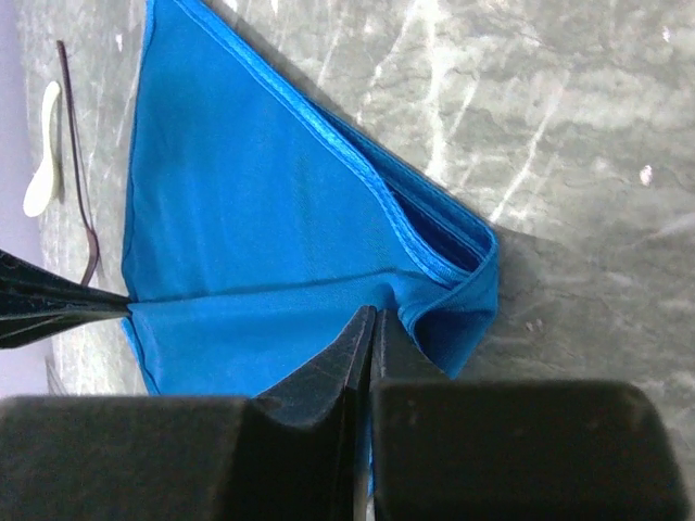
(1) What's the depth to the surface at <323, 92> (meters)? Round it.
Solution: About 0.17 m from the camera.
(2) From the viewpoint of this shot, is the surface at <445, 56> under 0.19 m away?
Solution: Yes
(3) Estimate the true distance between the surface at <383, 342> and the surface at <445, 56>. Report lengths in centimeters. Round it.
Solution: Best guess: 8 cm.
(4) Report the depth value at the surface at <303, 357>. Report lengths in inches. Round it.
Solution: It's roughly 8 in from the lens.
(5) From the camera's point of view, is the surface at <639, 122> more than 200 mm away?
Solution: No
